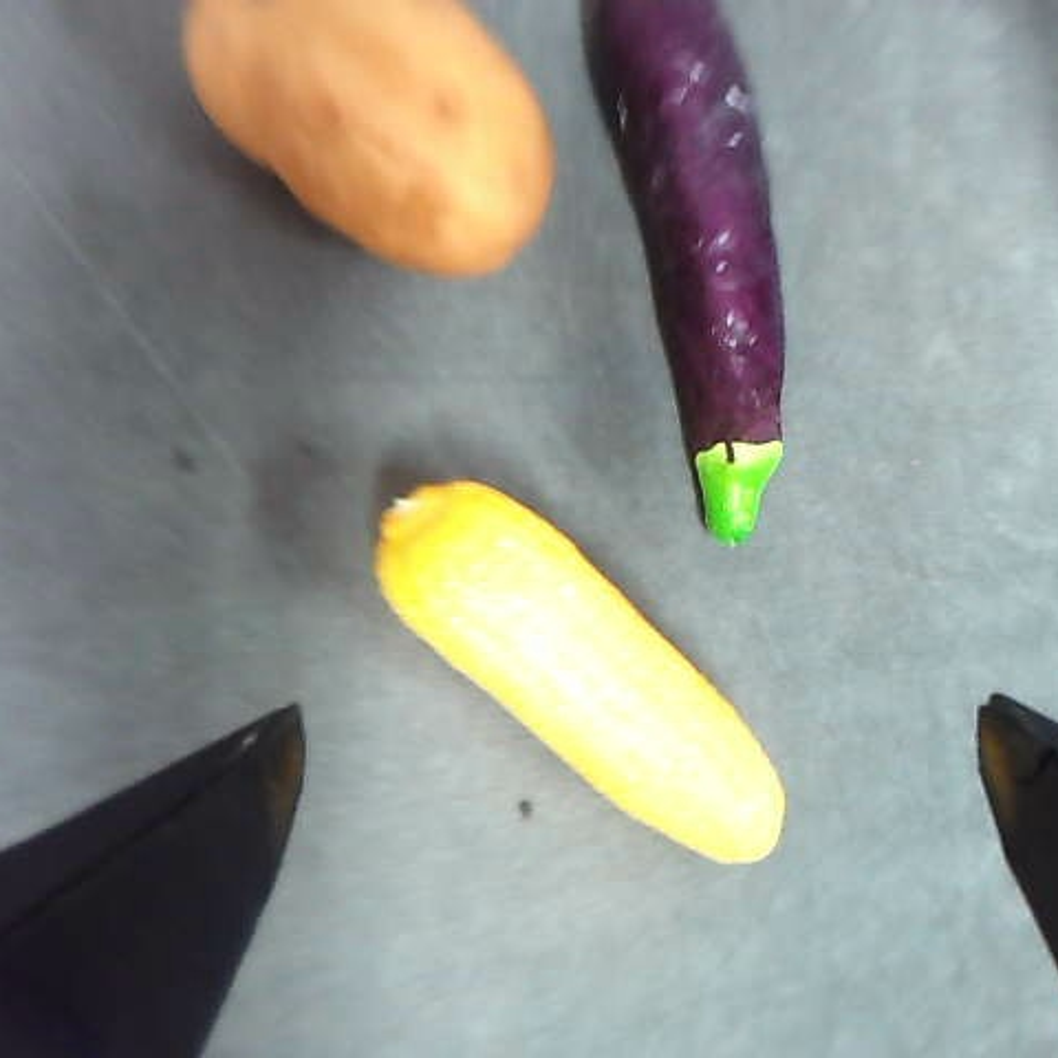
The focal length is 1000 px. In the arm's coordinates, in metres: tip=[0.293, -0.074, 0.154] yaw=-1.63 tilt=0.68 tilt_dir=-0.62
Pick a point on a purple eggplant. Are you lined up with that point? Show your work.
Purple eggplant: at (664, 65)
Spot straight below the gripper: (433, 737)
Error right in the image: about 0.051 m
Error up in the image: about 0.184 m
Image right, in the arm's axes = (cos(yaw), sin(yaw)) = (cos(-1.63), sin(-1.63)) = (-0.059, -0.998)
Image up, in the arm's axes = (-sin(yaw), cos(yaw)) = (0.998, -0.059)
Move = error right * image right + error up * image up = 0.051 * (-0.059, -0.998) + 0.184 * (0.998, -0.059) = (0.181, -0.062) m
New position = tip + move = (0.293, -0.074) + (0.181, -0.062) = (0.474, -0.136) m
Length of the move = sqrt(0.181^2 + (-0.062)^2) = 0.191 m
Lined up (within 0.02 m)? 0.191 >= 0.02, so no
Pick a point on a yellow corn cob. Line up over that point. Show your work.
Yellow corn cob: at (483, 578)
Spot straight below the gripper: (433, 737)
Error right in the image: about 0.002 m
Error up in the image: about 0.036 m
Image right, in the arm's axes = (cos(yaw), sin(yaw)) = (cos(-1.63), sin(-1.63)) = (-0.059, -0.998)
Image up, in the arm's axes = (-sin(yaw), cos(yaw)) = (0.998, -0.059)
Move = error right * image right + error up * image up = 0.002 * (-0.059, -0.998) + 0.036 * (0.998, -0.059) = (0.036, -0.004) m
New position = tip + move = (0.293, -0.074) + (0.036, -0.004) = (0.329, -0.078) m
Length of the move = sqrt(0.036^2 + (-0.004)^2) = 0.036 m
Already lined up (within 0.02 m)? 0.036 >= 0.02, so no
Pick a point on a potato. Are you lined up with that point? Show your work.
Potato: at (391, 111)
Spot straight below the gripper: (433, 737)
Error right in the image: about -0.025 m
Error up in the image: about 0.139 m
Image right, in the arm's axes = (cos(yaw), sin(yaw)) = (cos(-1.63), sin(-1.63)) = (-0.059, -0.998)
Image up, in the arm's axes = (-sin(yaw), cos(yaw)) = (0.998, -0.059)
Move = error right * image right + error up * image up = -0.025 * (-0.059, -0.998) + 0.139 * (0.998, -0.059) = (0.140, 0.017) m
New position = tip + move = (0.293, -0.074) + (0.140, 0.017) = (0.433, -0.057) m
Length of the move = sqrt(0.140^2 + 0.017^2) = 0.141 m
Lined up (within 0.02 m)? 0.141 >= 0.02, so no
